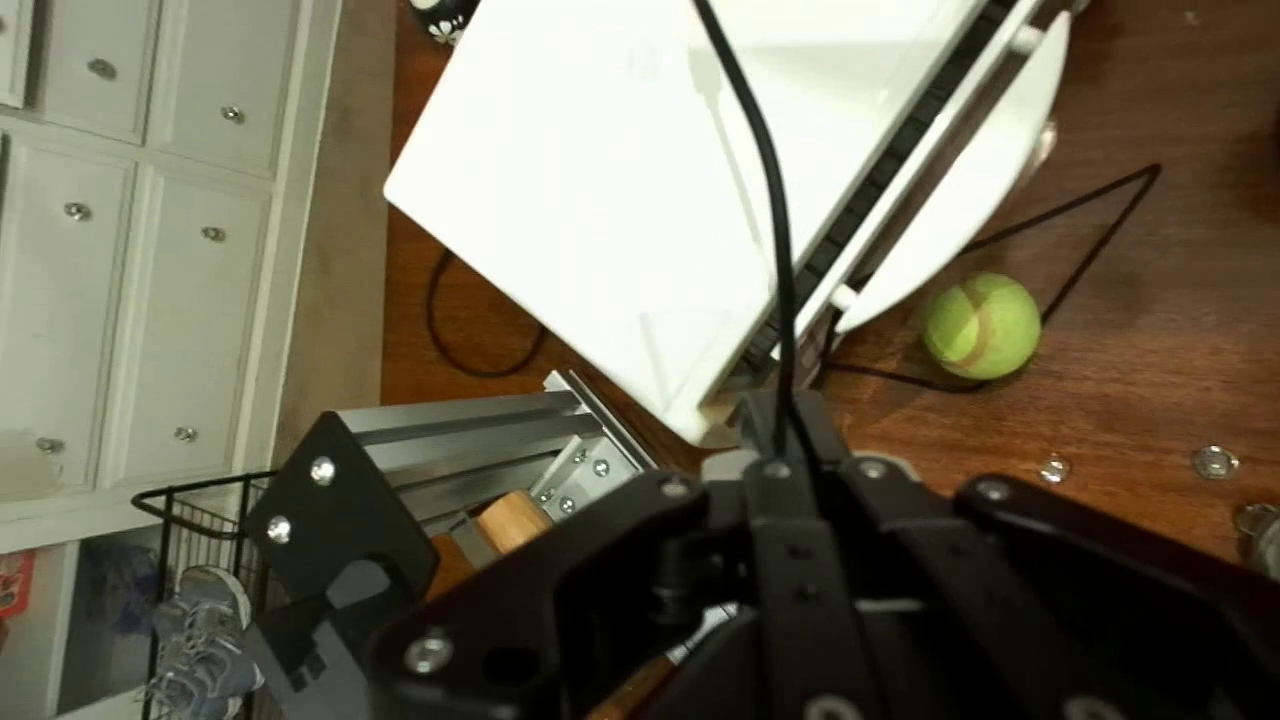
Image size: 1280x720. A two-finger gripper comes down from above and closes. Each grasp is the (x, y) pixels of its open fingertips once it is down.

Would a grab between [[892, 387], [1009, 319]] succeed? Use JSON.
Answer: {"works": false, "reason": "finger_hits_object"}

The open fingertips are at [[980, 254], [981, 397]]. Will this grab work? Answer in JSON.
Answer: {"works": true}

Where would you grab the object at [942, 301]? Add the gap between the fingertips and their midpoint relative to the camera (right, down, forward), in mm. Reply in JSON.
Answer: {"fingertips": [[907, 320], [1060, 337]], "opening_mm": 82, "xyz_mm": [197, -20, 431]}

